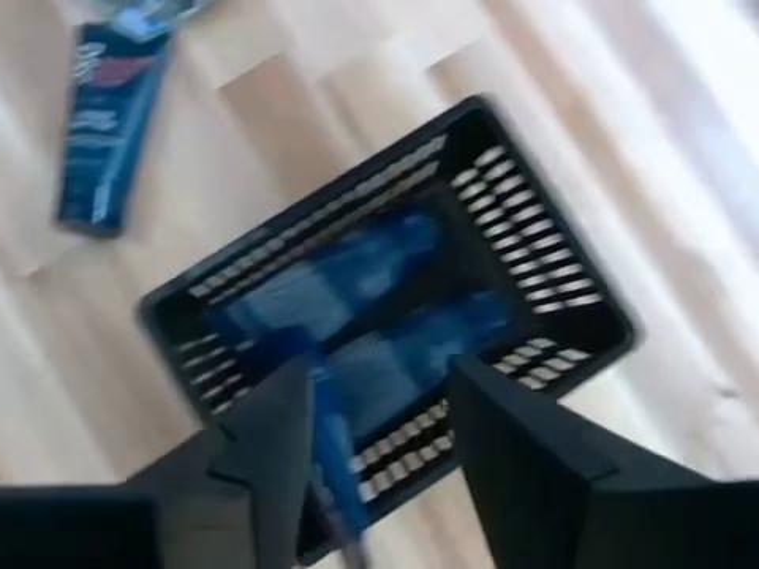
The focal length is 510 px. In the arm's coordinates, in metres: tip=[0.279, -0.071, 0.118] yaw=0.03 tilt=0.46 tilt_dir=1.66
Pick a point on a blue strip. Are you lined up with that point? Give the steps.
Blue strip: at (332, 473)
Going straight down, the gripper lands at: (372, 354)
Gap right in the picture ≈ -0.015 m
Gap up in the picture ≈ -0.043 m
Picture right, in the arm's axes = (cos(yaw), sin(yaw)) = (cos(0.03), sin(0.03)) = (1.000, 0.030)
Picture up, in the arm's axes = (-sin(yaw), cos(yaw)) = (-0.030, 1.000)
Move = gap right × picture right + gap up × picture up = -0.015 × (1.000, 0.030) + (-0.043) × (-0.030, 1.000) = (-0.014, -0.043) m
Target = tip + move = (0.279, -0.071) + (-0.014, -0.043) = (0.265, -0.114) m
Distance to move = √((-0.014)² + (-0.043)²) = 0.045 m
Lined up (within 0.02 m)? 0.045 ≥ 0.02, so no
